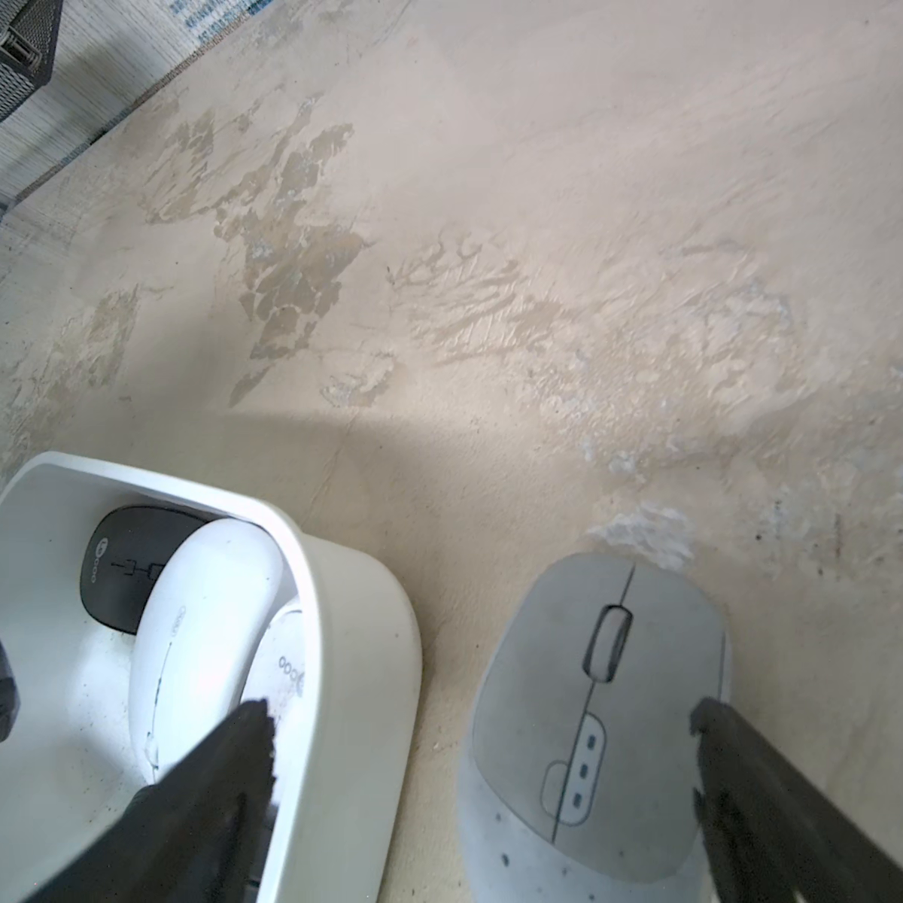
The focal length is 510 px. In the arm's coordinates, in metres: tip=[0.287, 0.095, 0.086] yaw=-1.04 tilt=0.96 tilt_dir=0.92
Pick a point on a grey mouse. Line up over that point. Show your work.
Grey mouse: at (597, 704)
Where the gripper would land: (557, 721)
Error right in the picture ≈ 0.009 m
Error up in the picture ≈ 0.004 m
Picture right, in the arm's axes = (cos(yaw), sin(yaw)) = (cos(-1.04), sin(-1.04)) = (0.506, -0.862)
Picture up, in the arm's axes = (-sin(yaw), cos(yaw)) = (0.862, 0.506)
Move = error right · picture right + error up · picture up = 0.009 · (0.506, -0.862) + 0.004 · (0.862, 0.506) = (0.008, -0.006) m
Target = tip + move = (0.287, 0.095) + (0.008, -0.006) = (0.295, 0.089) m
Distance to move = √(0.008² + (-0.006)²) = 0.010 m
Lined up to begin with (within 0.02 m)? 0.010 < 0.02, so yes
